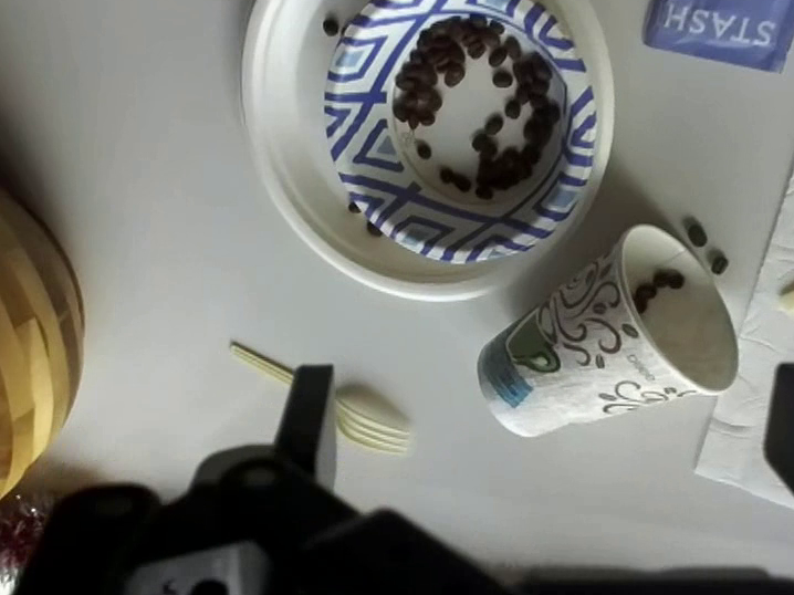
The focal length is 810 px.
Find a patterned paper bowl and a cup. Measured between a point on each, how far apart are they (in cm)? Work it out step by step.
Patterned paper bowl: at (459, 228), depth ≈ 45.5 cm
Cup: at (616, 350), depth ≈ 37.7 cm
Gap across the image ≈ 9.3 cm
Depth gap = 45.5 - 37.7 = 7.8 cm
Distance = √(gap across the image² + depth gap²) = √(9.3² + 7.8²) = 12.1 cm
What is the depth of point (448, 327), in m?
0.509
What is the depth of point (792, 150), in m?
0.384
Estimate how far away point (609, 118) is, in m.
0.403
